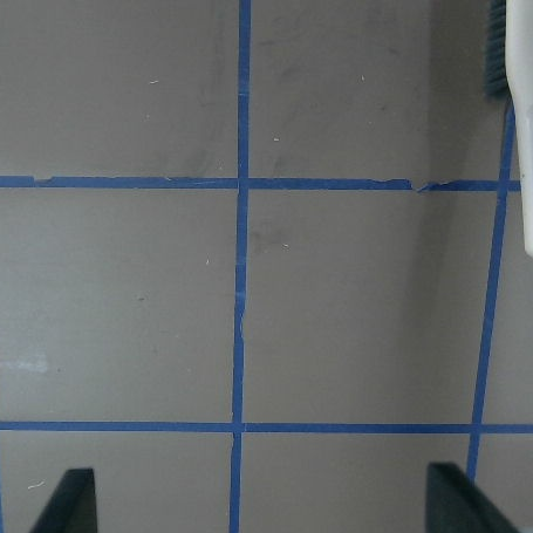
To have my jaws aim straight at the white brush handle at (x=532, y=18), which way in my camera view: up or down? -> Up
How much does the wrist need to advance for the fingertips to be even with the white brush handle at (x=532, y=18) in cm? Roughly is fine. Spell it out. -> Twenty-eight centimetres
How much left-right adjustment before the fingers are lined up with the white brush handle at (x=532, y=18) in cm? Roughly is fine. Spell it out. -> Twenty-three centimetres right
